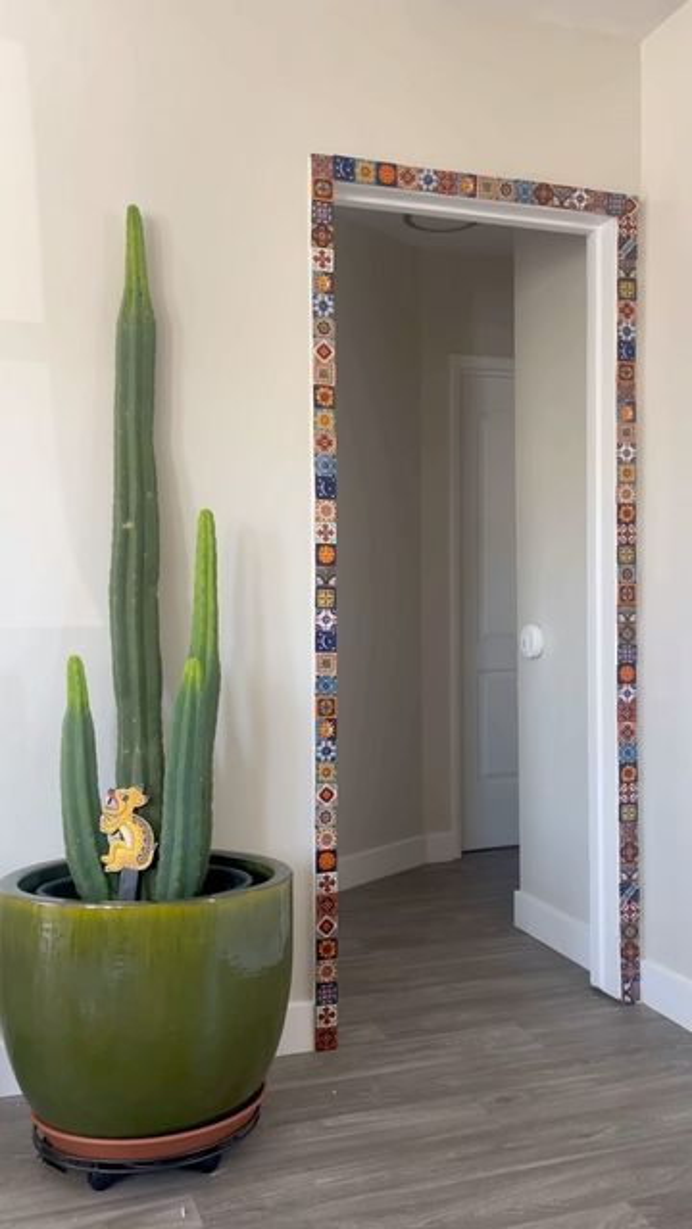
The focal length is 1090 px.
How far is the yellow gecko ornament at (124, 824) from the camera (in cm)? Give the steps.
Endpoints: (125, 787), (130, 872)
Real span ≈ 16.5 cm
Apparent span = sqrt((130 - 125)^2 + (872 - 787)^2) = 85 px
Distance from the camera = focal length * real span / apparent span = 1090 * 16.5 / 85 = 211.6 cm
